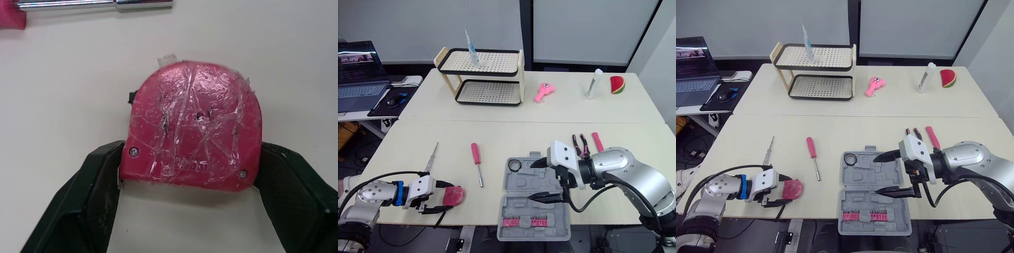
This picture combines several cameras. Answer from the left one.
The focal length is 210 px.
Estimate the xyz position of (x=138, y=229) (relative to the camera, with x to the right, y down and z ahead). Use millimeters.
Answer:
(-14, 44, 88)

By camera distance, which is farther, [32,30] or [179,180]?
[32,30]

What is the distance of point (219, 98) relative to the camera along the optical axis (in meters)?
0.087

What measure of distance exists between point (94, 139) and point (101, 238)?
0.148ft

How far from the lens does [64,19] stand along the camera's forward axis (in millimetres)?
119

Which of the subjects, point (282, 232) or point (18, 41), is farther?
point (18, 41)

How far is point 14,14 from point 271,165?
15.3 cm

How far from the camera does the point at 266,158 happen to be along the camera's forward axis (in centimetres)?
8.4

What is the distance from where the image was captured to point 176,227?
8.9 centimetres

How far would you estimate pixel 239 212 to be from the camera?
0.294 feet

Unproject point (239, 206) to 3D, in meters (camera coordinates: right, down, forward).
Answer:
(0.030, 0.035, 0.091)

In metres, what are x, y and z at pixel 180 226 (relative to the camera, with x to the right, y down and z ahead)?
(0.004, 0.043, 0.090)

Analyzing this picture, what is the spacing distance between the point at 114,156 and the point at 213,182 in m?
0.040

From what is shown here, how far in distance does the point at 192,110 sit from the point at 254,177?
37 mm

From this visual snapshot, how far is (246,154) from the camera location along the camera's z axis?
0.083 metres

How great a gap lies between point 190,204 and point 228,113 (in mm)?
43

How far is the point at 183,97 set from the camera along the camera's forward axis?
87 mm

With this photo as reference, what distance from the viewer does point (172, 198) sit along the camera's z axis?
0.304 feet

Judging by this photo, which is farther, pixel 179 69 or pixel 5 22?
pixel 5 22

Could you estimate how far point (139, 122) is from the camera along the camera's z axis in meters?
0.086

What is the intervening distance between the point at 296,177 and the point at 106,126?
80mm
